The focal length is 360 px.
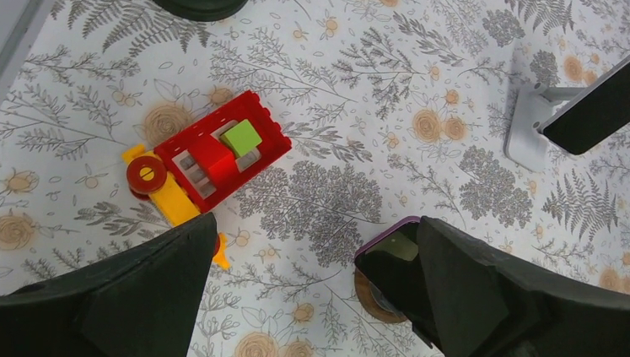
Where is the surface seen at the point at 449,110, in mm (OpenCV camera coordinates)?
(164, -82, 436)

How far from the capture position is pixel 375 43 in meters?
0.410

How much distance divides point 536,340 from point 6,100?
1.219 ft

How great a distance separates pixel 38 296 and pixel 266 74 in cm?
32.0

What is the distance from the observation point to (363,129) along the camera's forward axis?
39.3cm

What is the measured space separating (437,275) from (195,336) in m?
0.260

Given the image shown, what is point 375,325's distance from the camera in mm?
374

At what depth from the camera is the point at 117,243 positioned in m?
0.303

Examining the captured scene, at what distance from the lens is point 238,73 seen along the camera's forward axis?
0.352 metres

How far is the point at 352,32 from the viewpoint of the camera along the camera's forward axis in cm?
40.1

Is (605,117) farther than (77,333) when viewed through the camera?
Yes

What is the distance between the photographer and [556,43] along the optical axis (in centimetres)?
51.8

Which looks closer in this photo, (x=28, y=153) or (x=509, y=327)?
(x=509, y=327)

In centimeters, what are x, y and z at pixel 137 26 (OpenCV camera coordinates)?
(-15.9, -13.6, 32.5)

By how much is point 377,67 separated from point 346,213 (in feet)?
0.553

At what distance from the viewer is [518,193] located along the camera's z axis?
46.0 cm

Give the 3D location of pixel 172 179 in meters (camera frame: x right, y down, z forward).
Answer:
(-0.109, 0.001, 0.279)

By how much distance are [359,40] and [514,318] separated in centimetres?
37.5

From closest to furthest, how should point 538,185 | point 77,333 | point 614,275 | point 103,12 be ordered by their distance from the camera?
point 77,333 → point 103,12 → point 538,185 → point 614,275

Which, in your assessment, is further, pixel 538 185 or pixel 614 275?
pixel 614 275

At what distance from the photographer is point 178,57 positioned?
335 mm

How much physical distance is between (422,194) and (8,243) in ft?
1.250

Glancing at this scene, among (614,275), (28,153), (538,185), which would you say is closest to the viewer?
(28,153)
